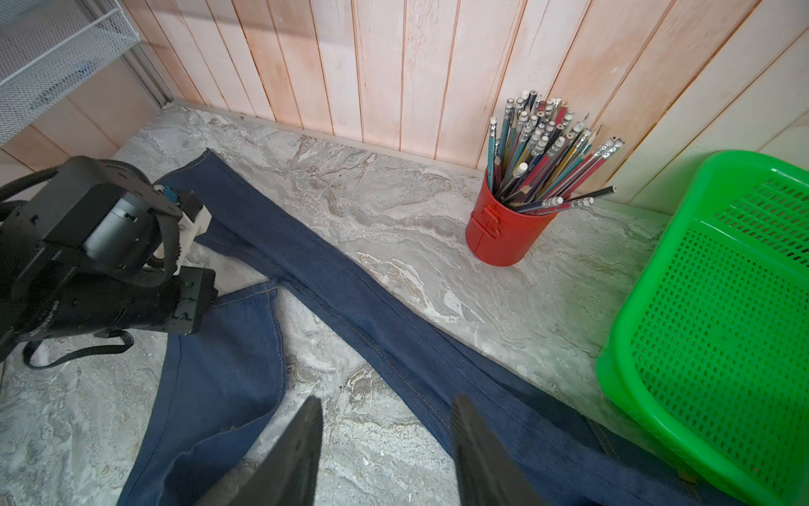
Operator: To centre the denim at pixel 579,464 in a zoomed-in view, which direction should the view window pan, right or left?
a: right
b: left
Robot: a
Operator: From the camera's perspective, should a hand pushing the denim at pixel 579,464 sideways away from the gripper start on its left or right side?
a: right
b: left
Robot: b
